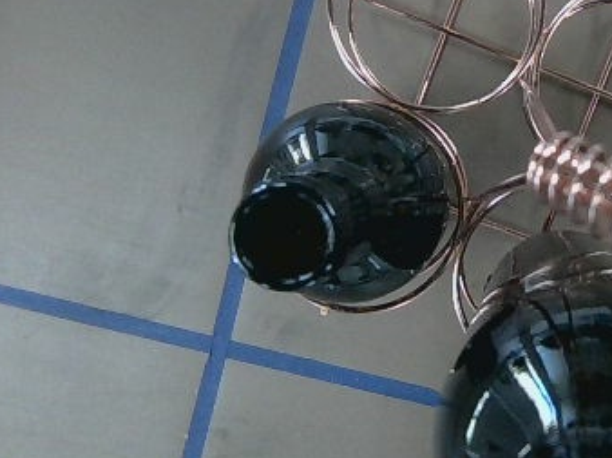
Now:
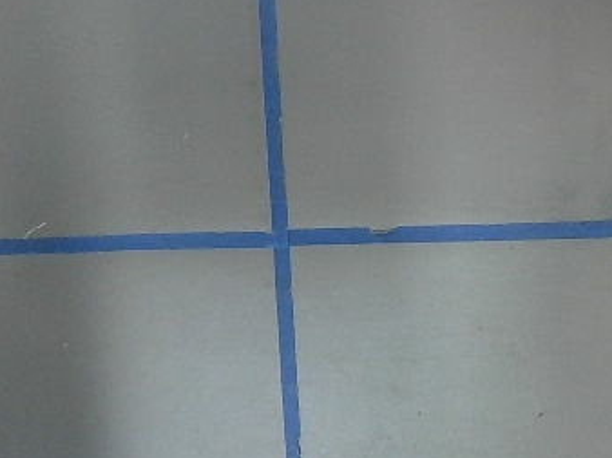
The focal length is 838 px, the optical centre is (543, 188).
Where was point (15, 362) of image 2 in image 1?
out of view
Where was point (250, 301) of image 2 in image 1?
out of view
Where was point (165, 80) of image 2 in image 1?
out of view
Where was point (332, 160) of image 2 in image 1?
out of view
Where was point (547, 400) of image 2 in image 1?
out of view
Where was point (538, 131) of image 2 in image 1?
[78, 202]
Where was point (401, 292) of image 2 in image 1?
out of view
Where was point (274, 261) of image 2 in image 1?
out of view
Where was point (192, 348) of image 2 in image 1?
out of view
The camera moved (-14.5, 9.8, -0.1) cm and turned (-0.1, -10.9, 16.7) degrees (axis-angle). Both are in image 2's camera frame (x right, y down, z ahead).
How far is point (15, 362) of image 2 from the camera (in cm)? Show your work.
In image 1: out of view, so can't triangulate
Depth by eye ≈ 53.2 cm
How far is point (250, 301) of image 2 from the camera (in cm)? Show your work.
In image 1: out of view, so can't triangulate
Depth by eye ≈ 51.1 cm
